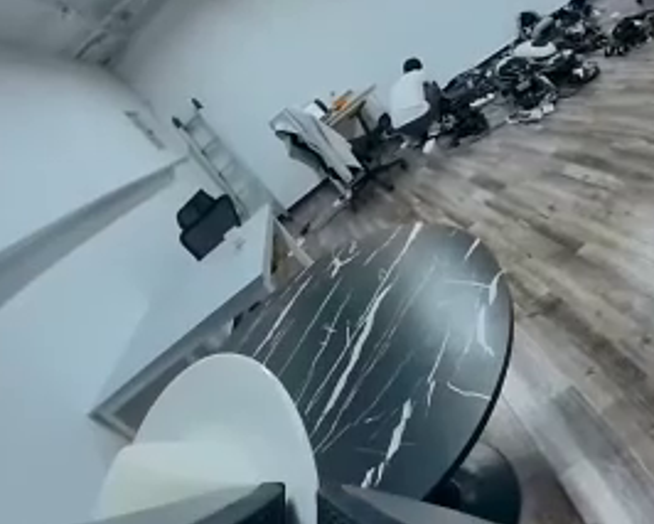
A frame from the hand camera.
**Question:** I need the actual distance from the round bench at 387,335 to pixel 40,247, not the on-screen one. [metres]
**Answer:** 1.86 meters.

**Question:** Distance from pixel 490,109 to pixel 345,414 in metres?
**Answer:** 3.40 meters.

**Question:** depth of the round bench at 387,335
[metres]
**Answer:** 0.59 meters.

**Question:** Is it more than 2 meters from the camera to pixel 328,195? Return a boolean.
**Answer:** True

